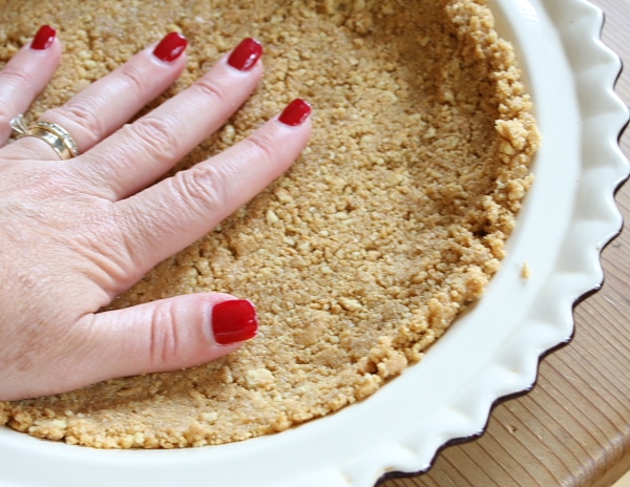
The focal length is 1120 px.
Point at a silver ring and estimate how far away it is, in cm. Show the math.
Location: (47, 135)
Endpoints: (12, 120), (79, 151)
Apparent span = sqrt((79 - 12)**2 + (151 - 120)**2) = 74 px
Real span ~ 2.3 cm
Distance = focal length * real span / apparent span = 1120 * 2.3 / 74 = 34.8 cm
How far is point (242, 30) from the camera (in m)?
0.378
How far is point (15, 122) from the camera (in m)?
0.354
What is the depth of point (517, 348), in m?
0.300
